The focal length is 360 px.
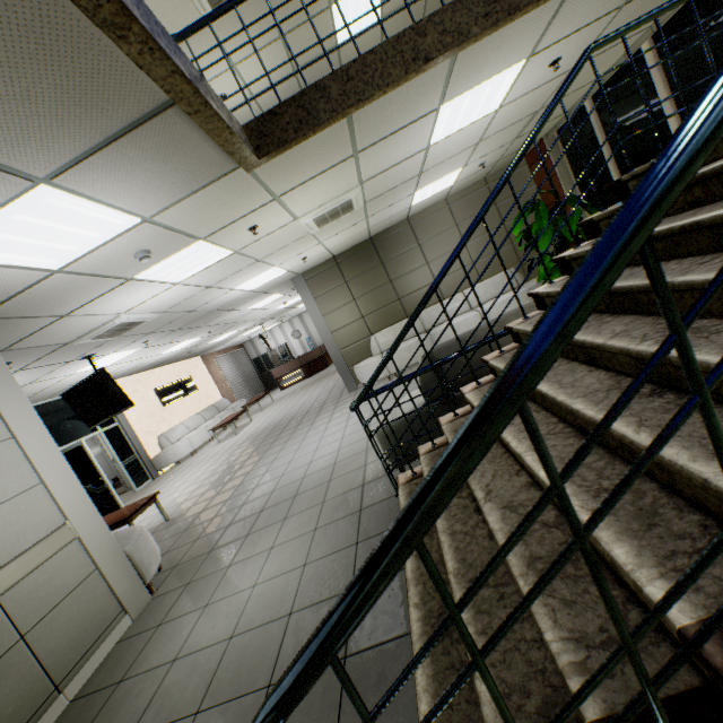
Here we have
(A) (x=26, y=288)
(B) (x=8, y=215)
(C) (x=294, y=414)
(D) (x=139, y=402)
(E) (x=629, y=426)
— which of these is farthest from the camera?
(D) (x=139, y=402)

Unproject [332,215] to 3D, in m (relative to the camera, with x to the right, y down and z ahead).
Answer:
(-0.44, -2.23, 5.50)

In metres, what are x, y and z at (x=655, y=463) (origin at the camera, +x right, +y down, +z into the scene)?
(1.02, 0.35, 1.25)

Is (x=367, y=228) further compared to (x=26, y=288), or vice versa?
(x=367, y=228)

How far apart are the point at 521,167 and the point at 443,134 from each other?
4922mm

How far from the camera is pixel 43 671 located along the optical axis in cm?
279

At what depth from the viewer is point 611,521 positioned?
4.00 feet

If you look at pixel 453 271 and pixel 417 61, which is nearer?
pixel 417 61

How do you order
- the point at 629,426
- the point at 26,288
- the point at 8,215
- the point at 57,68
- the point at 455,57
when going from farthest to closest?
1. the point at 26,288
2. the point at 455,57
3. the point at 8,215
4. the point at 57,68
5. the point at 629,426

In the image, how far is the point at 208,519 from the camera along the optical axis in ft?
17.6

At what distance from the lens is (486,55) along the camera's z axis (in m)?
3.30

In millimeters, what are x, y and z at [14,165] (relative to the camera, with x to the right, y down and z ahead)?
(-1937, -1093, 2016)

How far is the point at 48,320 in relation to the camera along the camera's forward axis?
4320 millimetres

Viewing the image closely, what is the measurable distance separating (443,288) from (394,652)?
803 centimetres

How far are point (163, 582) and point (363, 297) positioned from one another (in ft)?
22.6

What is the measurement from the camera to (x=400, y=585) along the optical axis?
7.78 feet

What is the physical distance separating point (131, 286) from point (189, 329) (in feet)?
15.8

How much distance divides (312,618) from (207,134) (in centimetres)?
342

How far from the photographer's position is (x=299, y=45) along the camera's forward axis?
692 cm

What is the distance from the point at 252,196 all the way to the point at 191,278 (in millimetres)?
2193

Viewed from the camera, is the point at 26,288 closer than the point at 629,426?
No

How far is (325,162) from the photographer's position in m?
3.81

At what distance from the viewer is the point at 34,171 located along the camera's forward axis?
2.12 meters
